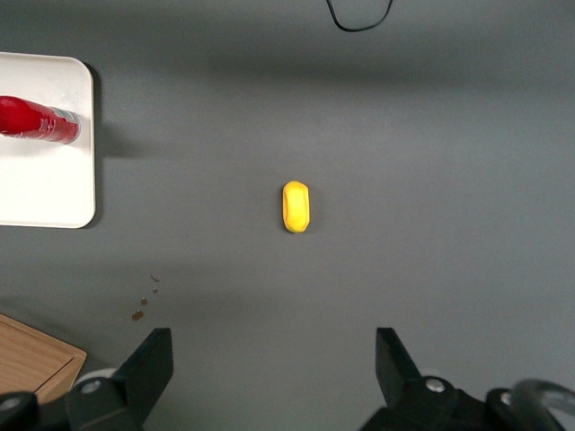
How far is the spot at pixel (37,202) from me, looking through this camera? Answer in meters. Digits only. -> 0.559
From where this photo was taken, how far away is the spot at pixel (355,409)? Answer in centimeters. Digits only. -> 63.5
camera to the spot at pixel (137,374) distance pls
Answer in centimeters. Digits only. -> 11.0
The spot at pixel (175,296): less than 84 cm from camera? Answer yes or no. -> Yes
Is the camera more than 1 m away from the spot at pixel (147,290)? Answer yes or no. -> No
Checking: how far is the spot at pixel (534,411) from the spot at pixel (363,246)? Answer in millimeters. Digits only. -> 518
